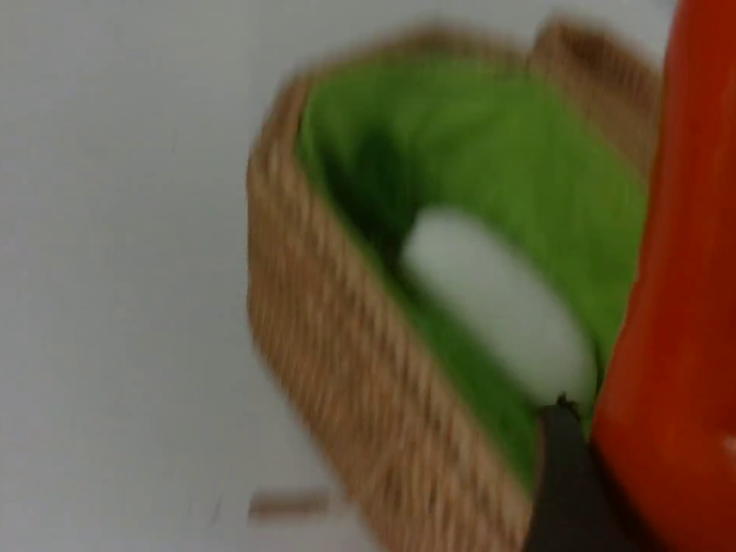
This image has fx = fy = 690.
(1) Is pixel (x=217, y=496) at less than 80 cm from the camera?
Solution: yes
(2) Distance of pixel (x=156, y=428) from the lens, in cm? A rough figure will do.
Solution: 38 cm
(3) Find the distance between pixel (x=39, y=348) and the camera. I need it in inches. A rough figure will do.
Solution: 16 in
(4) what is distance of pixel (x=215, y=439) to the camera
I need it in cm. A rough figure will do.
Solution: 38 cm
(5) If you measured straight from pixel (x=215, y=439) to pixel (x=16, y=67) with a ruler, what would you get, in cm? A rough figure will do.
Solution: 34 cm
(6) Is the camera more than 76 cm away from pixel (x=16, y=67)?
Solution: no
